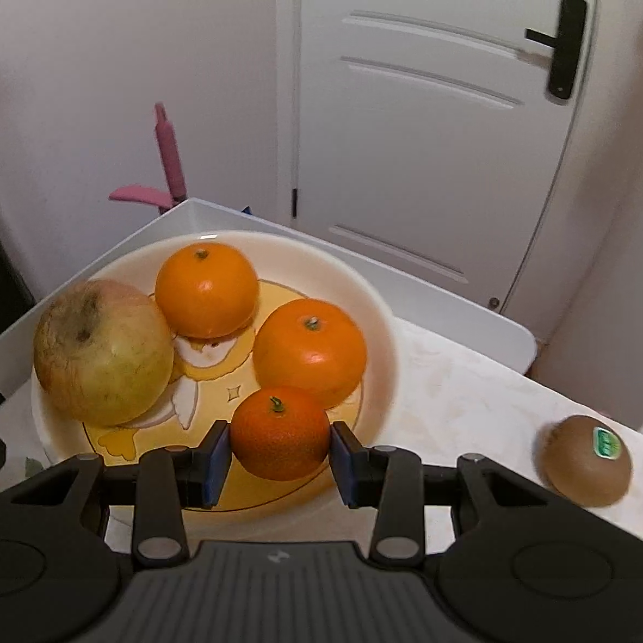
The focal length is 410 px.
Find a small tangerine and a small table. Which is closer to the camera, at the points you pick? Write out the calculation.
Small tangerine: pixel (280, 433), depth ≈ 12.2 cm
Small table: pixel (462, 381), depth ≈ 22.2 cm
Compare the depths: 12.2 < 22.2
Closer: small tangerine
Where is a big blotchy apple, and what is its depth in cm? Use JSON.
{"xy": [103, 354], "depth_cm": 15.9}
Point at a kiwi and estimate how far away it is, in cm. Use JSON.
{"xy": [590, 463], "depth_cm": 15.1}
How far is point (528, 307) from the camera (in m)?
1.04
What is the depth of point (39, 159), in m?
0.55
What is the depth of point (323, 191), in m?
1.21
